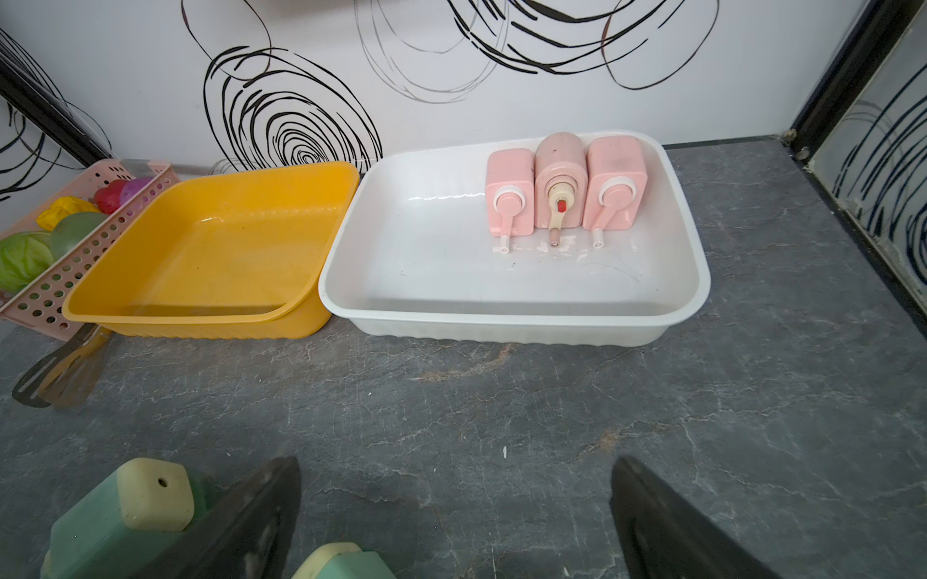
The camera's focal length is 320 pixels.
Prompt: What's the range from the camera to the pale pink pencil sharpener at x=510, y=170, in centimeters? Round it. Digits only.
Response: 36

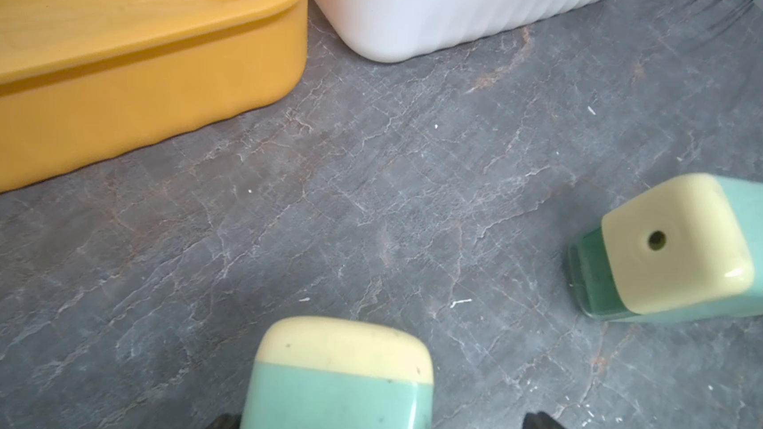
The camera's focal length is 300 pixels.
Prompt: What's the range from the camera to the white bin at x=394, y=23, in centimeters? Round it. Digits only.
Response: 19

